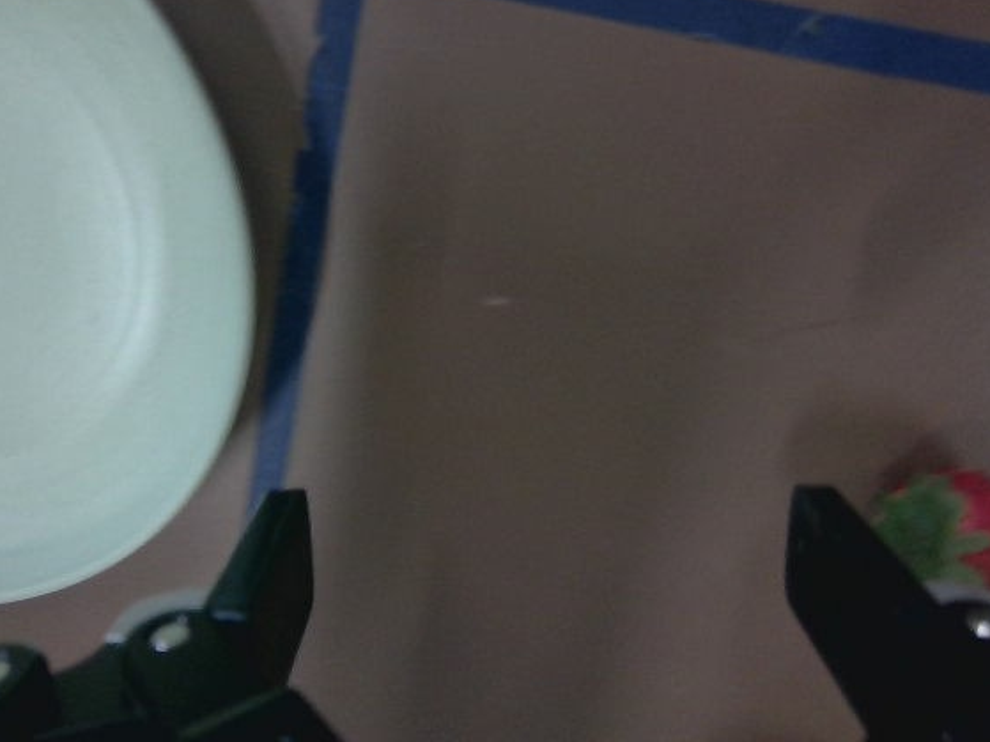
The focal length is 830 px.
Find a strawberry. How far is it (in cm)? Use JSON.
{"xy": [946, 521], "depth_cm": 19.1}
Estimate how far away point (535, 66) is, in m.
0.184
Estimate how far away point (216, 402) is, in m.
0.205
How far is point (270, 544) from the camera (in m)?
0.125
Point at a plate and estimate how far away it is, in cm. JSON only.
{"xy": [80, 264], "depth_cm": 20.8}
